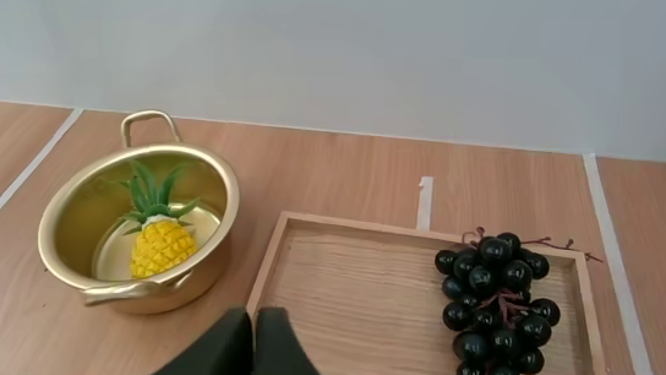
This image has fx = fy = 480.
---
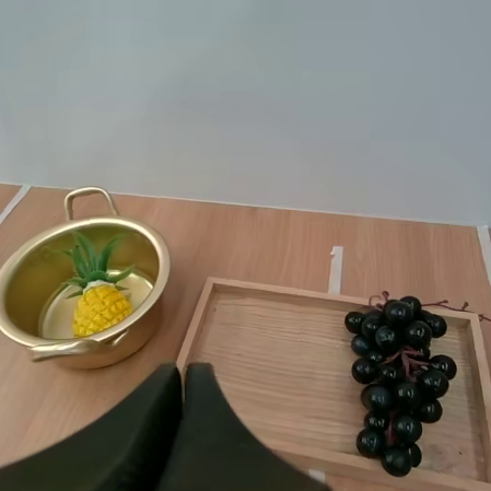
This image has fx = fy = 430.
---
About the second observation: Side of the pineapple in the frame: left.
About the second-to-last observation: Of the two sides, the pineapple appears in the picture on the left.
